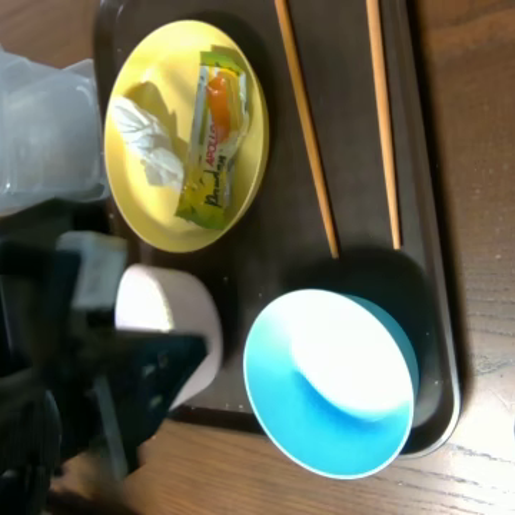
For someone standing behind the camera and looking the same way, is the pale yellow plate located at column 158, row 77 to their right or left?
A. left B. right
A
In the picture, is moving to the pale yellow plate located at column 158, row 77 from the centre a move towards or away from the right edge?
A. away from B. towards
A
